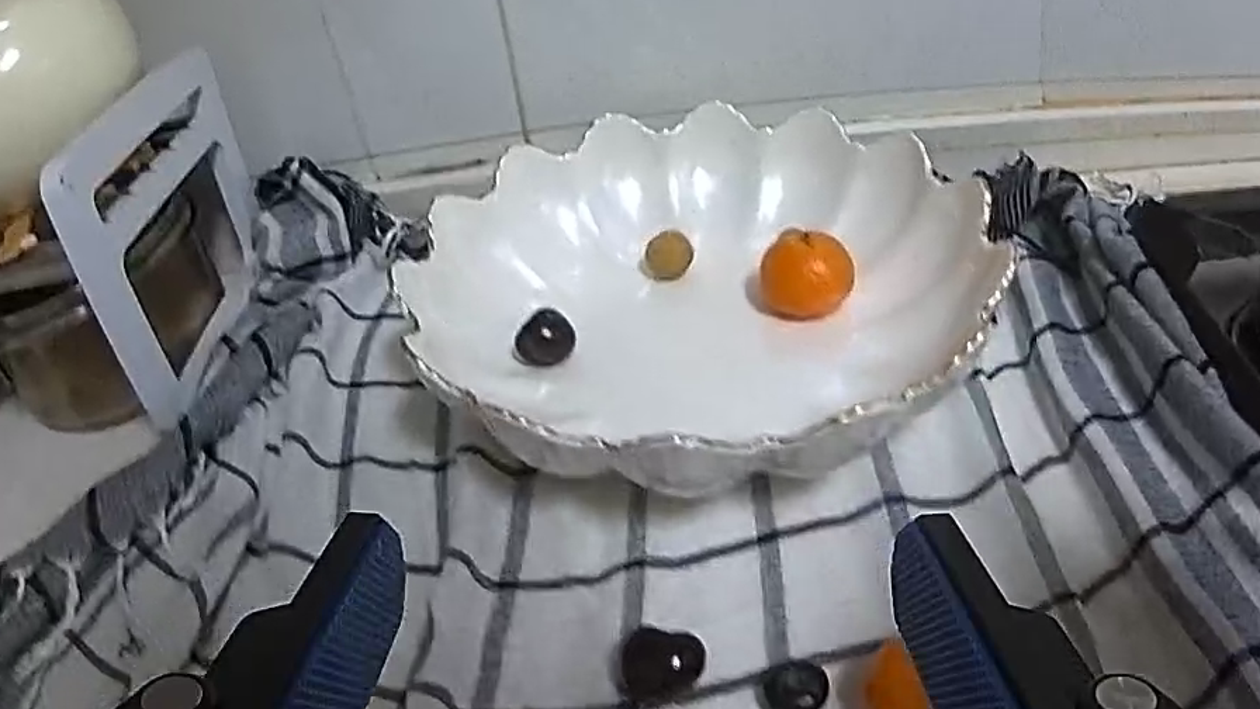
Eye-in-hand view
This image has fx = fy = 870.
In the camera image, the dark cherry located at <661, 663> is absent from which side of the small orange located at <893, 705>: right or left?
right
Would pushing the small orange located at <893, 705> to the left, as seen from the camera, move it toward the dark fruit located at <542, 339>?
yes
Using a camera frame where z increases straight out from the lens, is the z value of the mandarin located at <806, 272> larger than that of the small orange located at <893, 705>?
yes
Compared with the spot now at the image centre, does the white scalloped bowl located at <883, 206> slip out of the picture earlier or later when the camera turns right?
later
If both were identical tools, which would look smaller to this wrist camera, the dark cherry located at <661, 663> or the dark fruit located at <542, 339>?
the dark fruit
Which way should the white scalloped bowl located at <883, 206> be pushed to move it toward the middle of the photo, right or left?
left
